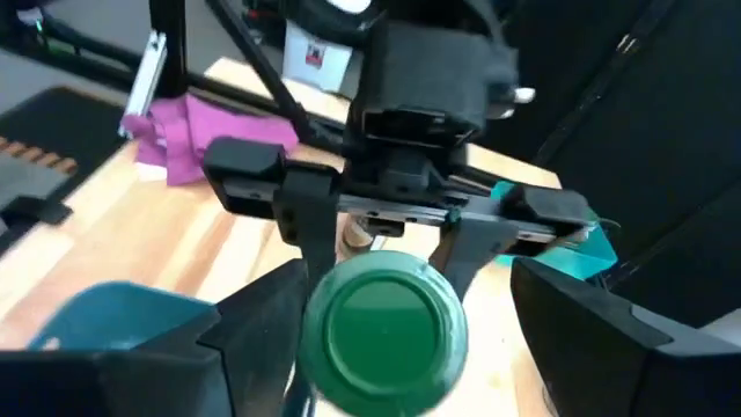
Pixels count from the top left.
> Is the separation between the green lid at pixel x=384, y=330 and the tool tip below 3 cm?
yes
